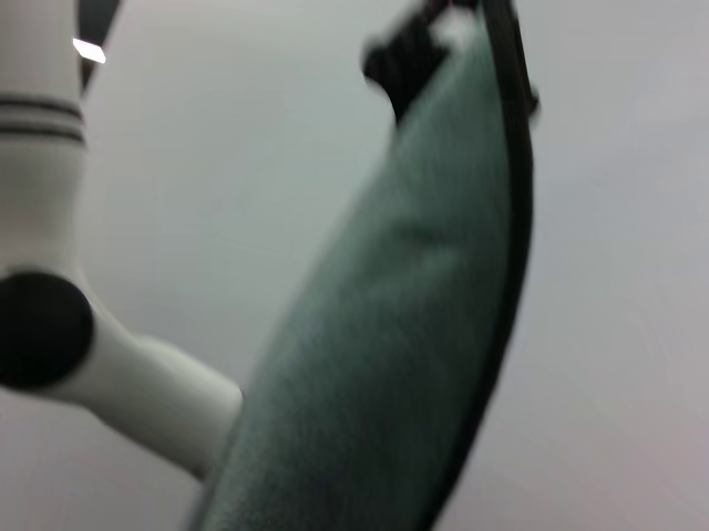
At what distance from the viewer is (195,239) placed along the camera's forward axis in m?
0.644

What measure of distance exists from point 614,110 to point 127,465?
59.6cm

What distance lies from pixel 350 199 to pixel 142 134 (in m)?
0.213

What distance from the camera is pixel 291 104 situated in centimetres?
68.2

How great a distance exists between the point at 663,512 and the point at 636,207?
299mm

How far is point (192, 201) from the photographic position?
2.137ft

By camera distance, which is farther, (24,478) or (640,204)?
(640,204)

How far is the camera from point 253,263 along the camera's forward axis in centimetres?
64.5

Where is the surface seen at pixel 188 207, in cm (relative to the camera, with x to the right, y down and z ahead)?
(-16.7, -5.8, 65.0)

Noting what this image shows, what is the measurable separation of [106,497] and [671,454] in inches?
20.56

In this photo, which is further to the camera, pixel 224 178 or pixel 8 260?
pixel 224 178

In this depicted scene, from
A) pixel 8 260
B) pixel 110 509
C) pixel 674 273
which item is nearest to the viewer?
pixel 8 260

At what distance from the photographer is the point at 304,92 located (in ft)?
2.251

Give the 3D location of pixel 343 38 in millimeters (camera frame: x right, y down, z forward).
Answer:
(-19, -240, 703)

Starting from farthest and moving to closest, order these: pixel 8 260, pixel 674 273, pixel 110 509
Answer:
pixel 674 273 → pixel 110 509 → pixel 8 260

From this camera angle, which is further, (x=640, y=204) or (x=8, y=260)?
(x=640, y=204)

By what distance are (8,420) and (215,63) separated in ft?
1.276

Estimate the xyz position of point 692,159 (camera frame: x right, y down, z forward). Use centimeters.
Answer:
(34.9, -11.4, 71.4)

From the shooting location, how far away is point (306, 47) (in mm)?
697

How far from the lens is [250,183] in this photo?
66.1cm

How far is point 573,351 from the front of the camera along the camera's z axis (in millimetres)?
660

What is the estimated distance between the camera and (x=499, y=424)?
63.8 cm

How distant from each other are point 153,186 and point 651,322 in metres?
0.508
